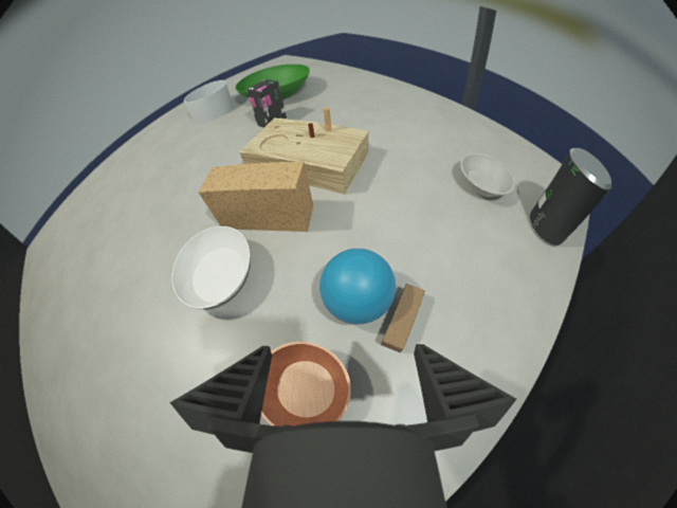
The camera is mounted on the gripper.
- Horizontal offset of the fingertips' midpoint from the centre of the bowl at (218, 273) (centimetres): 17.7
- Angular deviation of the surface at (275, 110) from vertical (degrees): 0
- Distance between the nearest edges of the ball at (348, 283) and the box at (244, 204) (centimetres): 6.7
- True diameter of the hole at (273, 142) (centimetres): 4.2
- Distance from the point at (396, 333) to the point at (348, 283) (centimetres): 6.6
